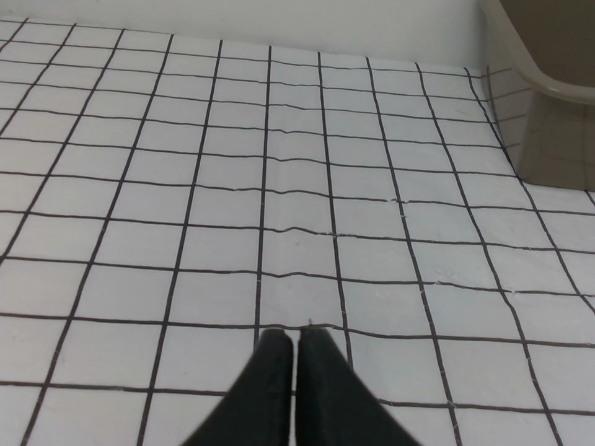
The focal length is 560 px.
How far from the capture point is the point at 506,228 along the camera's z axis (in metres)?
0.379

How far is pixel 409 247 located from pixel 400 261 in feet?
0.048

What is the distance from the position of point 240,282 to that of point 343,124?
0.196 meters

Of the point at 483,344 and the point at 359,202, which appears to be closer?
the point at 483,344

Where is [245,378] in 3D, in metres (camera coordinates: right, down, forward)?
(-0.009, 0.026, 0.092)

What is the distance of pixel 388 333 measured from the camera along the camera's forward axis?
300mm

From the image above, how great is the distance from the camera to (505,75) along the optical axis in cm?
44.0

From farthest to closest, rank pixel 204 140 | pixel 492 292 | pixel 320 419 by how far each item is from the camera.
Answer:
pixel 204 140 > pixel 492 292 > pixel 320 419

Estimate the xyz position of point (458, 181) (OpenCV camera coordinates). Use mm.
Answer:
(118, -31, 415)

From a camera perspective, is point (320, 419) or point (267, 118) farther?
point (267, 118)

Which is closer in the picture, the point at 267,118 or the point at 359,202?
the point at 359,202

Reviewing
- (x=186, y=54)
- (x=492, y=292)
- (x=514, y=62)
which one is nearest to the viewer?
(x=492, y=292)

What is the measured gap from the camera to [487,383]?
28.3cm

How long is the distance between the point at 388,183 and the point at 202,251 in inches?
5.84

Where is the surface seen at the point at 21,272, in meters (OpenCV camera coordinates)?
(-0.150, 0.027, 0.303)

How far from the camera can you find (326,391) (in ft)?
0.288

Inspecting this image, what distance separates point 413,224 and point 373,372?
4.86 inches

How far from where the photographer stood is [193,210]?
35.7 cm

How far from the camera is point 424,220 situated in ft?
1.232

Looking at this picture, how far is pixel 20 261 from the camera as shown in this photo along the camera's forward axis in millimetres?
308

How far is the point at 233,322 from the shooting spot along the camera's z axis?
0.293 m

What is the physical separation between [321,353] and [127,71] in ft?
1.445

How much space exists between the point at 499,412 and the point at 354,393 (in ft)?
0.700
